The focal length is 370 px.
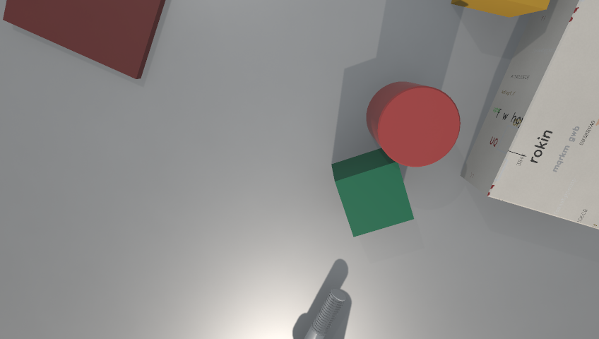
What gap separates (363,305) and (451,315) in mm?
64

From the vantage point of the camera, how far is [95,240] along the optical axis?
25.8cm

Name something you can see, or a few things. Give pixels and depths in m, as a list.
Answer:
- cylinder (413,123): 0.186 m
- cube (371,192): 0.205 m

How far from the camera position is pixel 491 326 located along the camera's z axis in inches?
10.56

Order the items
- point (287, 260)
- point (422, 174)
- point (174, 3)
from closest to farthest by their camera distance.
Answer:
point (174, 3), point (422, 174), point (287, 260)

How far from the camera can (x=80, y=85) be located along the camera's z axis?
0.228 meters

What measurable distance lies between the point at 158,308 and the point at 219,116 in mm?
151

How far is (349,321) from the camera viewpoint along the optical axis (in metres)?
0.271

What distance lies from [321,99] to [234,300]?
6.13 inches

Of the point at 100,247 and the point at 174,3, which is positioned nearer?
the point at 174,3

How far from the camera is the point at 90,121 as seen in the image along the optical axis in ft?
0.769

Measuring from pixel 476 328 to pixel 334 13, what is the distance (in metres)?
0.238

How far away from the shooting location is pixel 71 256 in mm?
262

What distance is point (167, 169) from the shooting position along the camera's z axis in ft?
0.793

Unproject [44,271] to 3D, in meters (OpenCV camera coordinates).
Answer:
(-0.182, 0.073, 0.266)

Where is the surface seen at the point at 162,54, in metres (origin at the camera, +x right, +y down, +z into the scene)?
(-0.082, -0.069, 0.222)

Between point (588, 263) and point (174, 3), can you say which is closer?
point (174, 3)

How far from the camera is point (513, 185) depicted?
19.8cm
